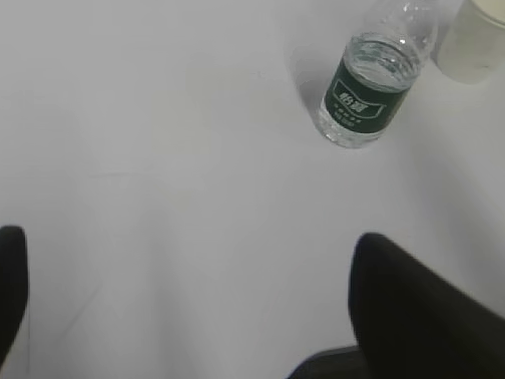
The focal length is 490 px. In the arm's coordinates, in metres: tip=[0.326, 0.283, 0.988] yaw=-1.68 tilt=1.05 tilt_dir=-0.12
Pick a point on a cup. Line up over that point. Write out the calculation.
Cup: pixel (478, 29)
Spot straight below the gripper: below the image
Error right in the image ~ 0.267 m
Error up in the image ~ 0.304 m
Image right, in the arm's axes = (cos(yaw), sin(yaw)) = (cos(-1.68), sin(-1.68)) = (-0.109, -0.994)
Image up, in the arm's axes = (-sin(yaw), cos(yaw)) = (0.994, -0.109)
Move = error right * image right + error up * image up = 0.267 * (-0.109, -0.994) + 0.304 * (0.994, -0.109) = (0.273, -0.299) m
Goal = tip + move = (0.326, 0.283) + (0.273, -0.299) = (0.599, -0.016) m
Length of the move = sqrt(0.273**2 + (-0.299)**2) = 0.405 m
Lined up already (within 0.02 m)? 0.405 >= 0.02, so no
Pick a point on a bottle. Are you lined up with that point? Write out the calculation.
Bottle: pixel (371, 68)
Spot straight below the gripper: below the image
Error right in the image ~ 0.138 m
Error up in the image ~ 0.215 m
Image right, in the arm's axes = (cos(yaw), sin(yaw)) = (cos(-1.68), sin(-1.68)) = (-0.109, -0.994)
Image up, in the arm's axes = (-sin(yaw), cos(yaw)) = (0.994, -0.109)
Move = error right * image right + error up * image up = 0.138 * (-0.109, -0.994) + 0.215 * (0.994, -0.109) = (0.199, -0.161) m
Goal = tip + move = (0.326, 0.283) + (0.199, -0.161) = (0.525, 0.122) m
Length of the move = sqrt(0.199**2 + (-0.161)**2) = 0.256 m
Lined up (within 0.02 m)? 0.256 >= 0.02, so no
